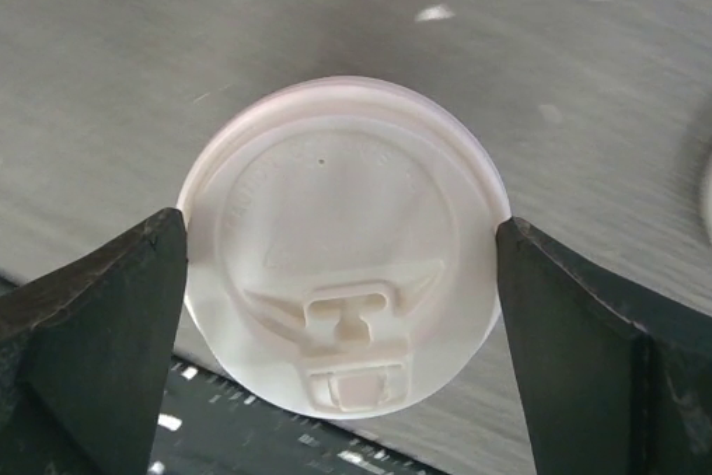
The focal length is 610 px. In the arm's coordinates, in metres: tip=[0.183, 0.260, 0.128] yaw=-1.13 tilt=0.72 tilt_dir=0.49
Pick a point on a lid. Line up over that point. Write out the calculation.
Lid: at (346, 206)
Going straight down, the gripper lands at: (342, 230)
Offset right in the image ≈ 0.001 m
Offset up in the image ≈ 0.006 m
Image right, in the arm's axes = (cos(yaw), sin(yaw)) = (cos(-1.13), sin(-1.13)) = (0.427, -0.904)
Image up, in the arm's axes = (-sin(yaw), cos(yaw)) = (0.904, 0.427)
Move = offset right · image right + offset up · image up = 0.001 · (0.427, -0.904) + 0.006 · (0.904, 0.427) = (0.006, 0.002) m
Target = tip + move = (0.183, 0.260) + (0.006, 0.002) = (0.189, 0.262) m
Distance to move = √(0.006² + 0.002²) = 0.006 m
Lined up to begin with (within 0.02 m)? 0.006 < 0.02, so yes
